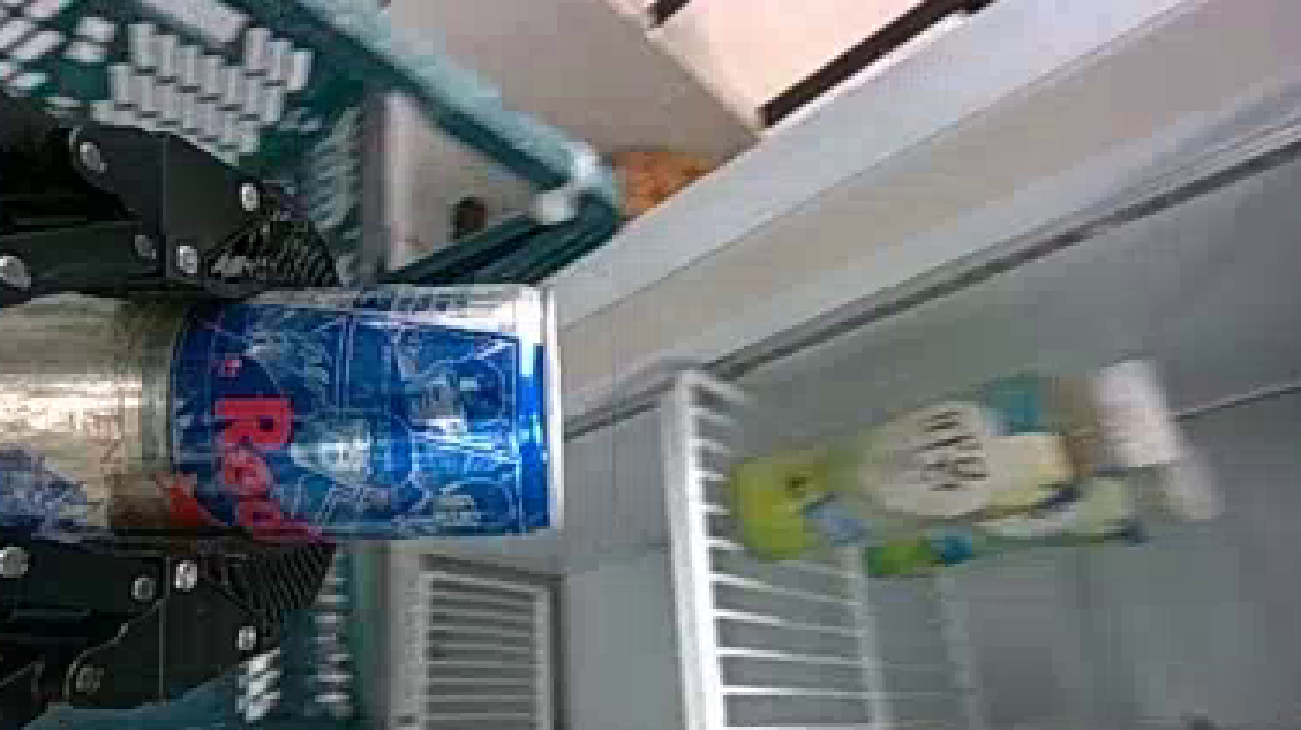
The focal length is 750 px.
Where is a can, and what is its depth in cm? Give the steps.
Position in the image: (288, 416)
Opposite edges: (257, 299), (257, 537)
Size in pixels = 537 - 299 = 238 px
True size: about 4.6 cm
Distance = focal length * true size / size in pixels = 750 * 4.6 / 238 = 14.5 cm
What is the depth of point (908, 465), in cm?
31.2
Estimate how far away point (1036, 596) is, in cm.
54.1
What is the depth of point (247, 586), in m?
0.139
